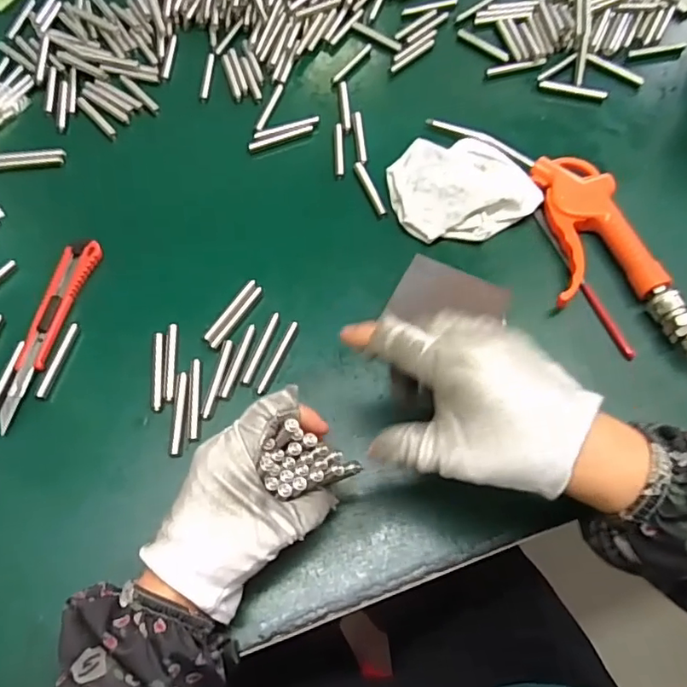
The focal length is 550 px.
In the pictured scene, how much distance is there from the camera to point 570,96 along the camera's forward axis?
517 millimetres

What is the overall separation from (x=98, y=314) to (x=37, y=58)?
297 millimetres

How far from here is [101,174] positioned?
0.478 meters

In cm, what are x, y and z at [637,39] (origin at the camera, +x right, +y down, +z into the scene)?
(28.6, -29.4, 54.9)

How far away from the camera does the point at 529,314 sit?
413 mm

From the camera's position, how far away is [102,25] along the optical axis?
56.2 cm

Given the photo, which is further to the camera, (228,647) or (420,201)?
(420,201)

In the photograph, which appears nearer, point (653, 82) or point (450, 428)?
point (450, 428)

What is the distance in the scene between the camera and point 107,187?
470 millimetres

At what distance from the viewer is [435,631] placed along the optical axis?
0.496 metres

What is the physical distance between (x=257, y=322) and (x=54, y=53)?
1.188 feet

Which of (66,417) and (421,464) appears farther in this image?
(66,417)

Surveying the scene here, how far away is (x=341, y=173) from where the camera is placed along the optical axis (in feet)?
1.537

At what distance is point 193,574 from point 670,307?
355mm

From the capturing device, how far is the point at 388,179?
1.491ft

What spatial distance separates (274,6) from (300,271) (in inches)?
11.77

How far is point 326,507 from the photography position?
30.9cm

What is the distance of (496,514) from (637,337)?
0.567 ft

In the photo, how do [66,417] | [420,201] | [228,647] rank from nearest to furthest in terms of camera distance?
[228,647] < [66,417] < [420,201]

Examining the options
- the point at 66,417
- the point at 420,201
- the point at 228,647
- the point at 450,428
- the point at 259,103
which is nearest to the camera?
the point at 450,428

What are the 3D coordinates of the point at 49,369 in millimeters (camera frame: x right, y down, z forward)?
(-207, 20, 386)

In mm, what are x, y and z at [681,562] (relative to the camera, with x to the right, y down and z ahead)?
(157, 103, 249)

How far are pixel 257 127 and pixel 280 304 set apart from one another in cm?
17.7
